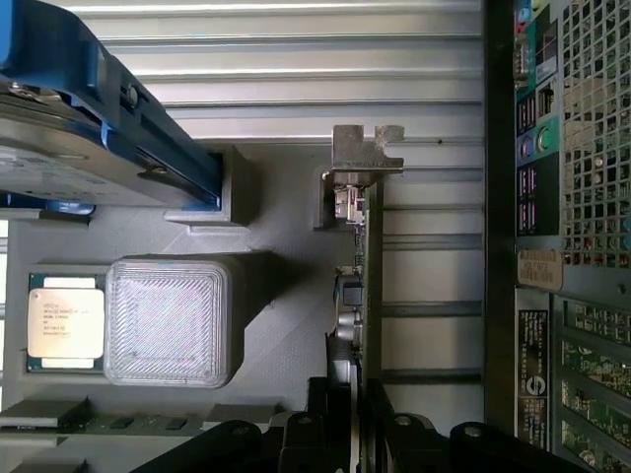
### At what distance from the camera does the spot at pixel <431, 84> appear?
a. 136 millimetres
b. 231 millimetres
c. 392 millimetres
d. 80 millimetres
b.

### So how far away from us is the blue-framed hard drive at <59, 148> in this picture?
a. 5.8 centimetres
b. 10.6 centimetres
b.

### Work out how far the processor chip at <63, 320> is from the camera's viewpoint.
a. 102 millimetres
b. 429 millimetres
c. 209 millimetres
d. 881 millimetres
c.

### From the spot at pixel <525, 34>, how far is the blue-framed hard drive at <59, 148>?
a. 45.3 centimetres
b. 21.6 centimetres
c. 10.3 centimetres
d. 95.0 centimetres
b.

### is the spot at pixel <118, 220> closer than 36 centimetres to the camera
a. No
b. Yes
b.

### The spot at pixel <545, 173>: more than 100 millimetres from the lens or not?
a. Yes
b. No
a.

